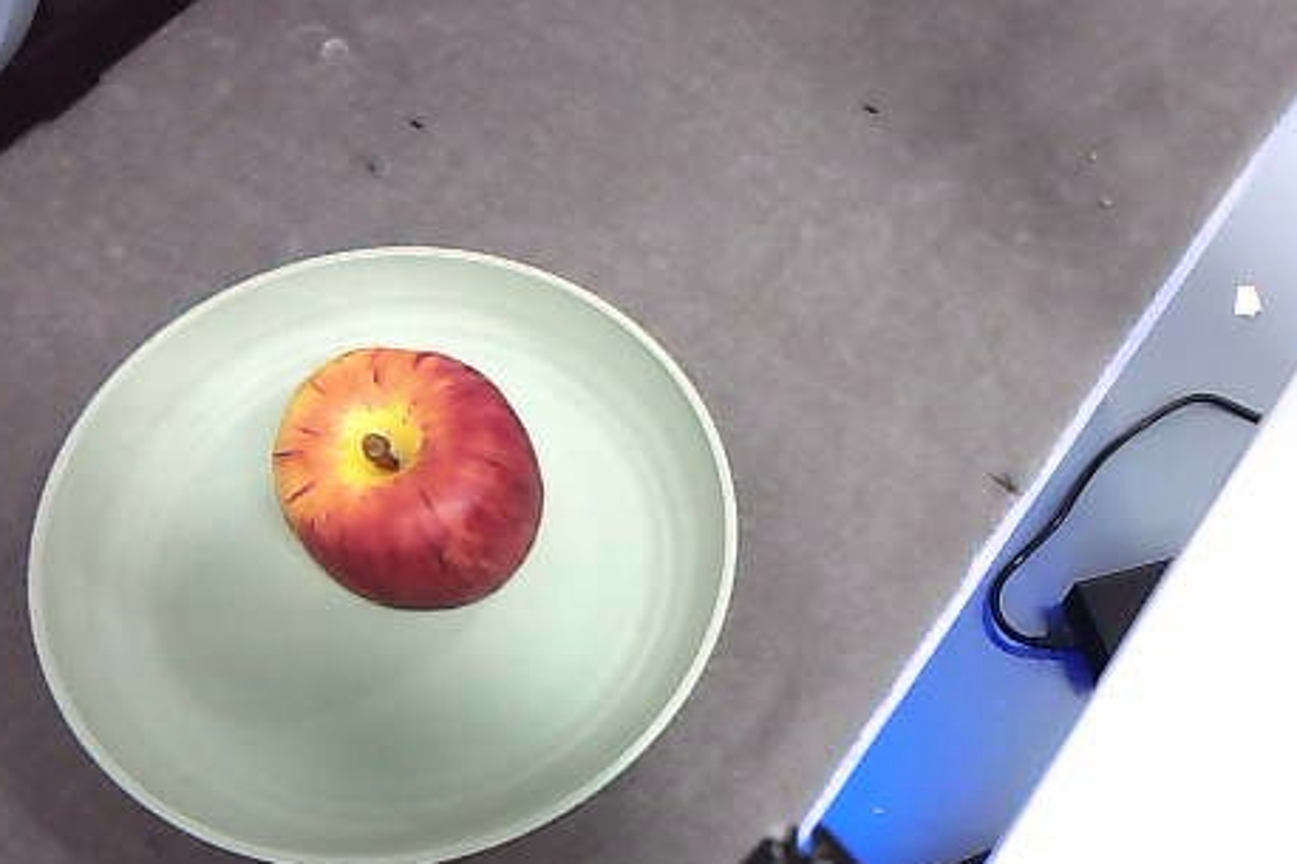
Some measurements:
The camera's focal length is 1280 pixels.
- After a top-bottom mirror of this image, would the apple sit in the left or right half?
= left
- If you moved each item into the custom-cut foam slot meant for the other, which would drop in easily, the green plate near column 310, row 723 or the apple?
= the apple
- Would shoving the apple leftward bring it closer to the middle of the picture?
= no
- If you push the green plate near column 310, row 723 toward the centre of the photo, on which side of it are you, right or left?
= left
